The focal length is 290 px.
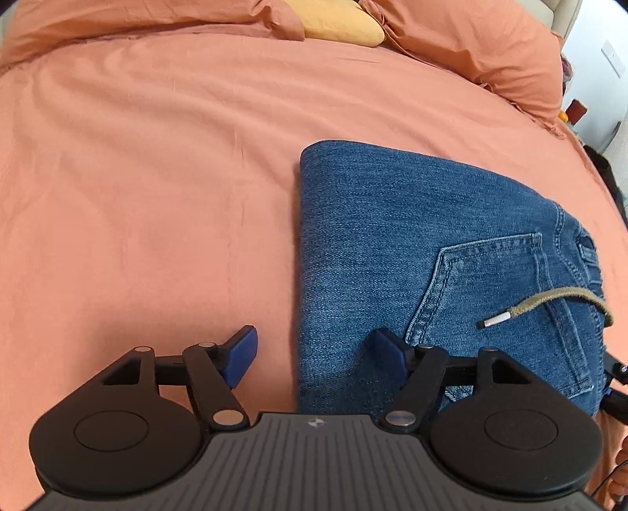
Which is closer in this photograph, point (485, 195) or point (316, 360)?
point (316, 360)

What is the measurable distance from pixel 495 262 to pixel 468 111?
1.046ft

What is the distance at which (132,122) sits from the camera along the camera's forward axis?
19.8 cm

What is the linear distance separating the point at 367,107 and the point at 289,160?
134 mm

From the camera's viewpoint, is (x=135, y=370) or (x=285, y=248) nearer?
(x=135, y=370)

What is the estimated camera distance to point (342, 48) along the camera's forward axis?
1.180 feet

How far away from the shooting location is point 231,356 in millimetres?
100

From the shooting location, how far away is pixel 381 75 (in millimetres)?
335

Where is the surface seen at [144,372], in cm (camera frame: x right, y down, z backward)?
(-5.2, 3.4, -7.3)

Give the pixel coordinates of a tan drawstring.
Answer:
[548,295]

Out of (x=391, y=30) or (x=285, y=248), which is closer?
(x=285, y=248)

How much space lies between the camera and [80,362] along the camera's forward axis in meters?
0.110

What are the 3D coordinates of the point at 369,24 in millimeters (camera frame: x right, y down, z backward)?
(95, -417, -381)

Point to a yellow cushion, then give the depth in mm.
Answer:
(341, 23), 365 mm

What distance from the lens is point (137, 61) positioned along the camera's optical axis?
0.807ft

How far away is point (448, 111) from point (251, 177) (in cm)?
30.8

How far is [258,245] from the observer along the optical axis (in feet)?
0.559

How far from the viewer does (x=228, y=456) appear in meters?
0.047

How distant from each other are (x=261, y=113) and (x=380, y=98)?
150mm

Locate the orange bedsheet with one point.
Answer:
(156, 177)
